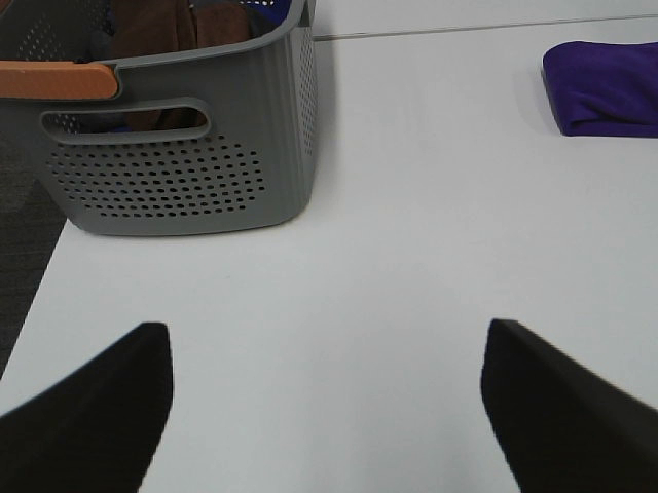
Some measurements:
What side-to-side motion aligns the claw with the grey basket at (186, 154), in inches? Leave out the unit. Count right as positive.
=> -4.1
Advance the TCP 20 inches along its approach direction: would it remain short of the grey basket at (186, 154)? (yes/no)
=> No
